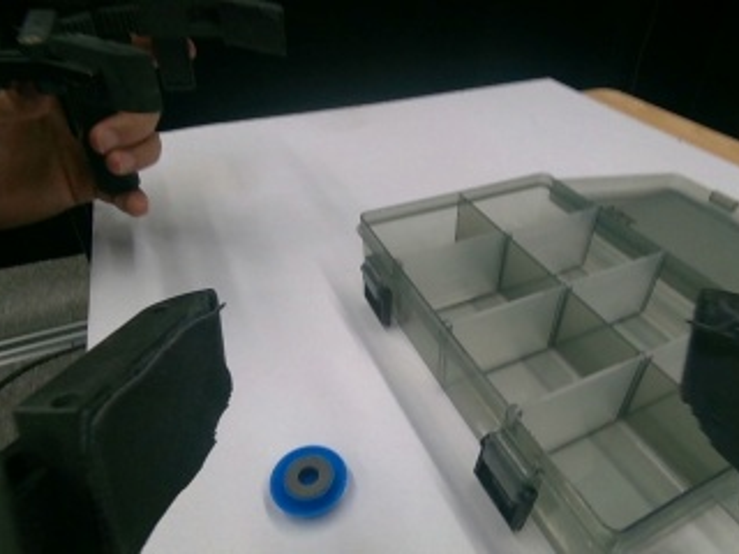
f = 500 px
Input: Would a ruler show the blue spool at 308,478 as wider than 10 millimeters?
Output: yep
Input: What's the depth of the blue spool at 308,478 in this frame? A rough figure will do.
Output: 19 centimeters
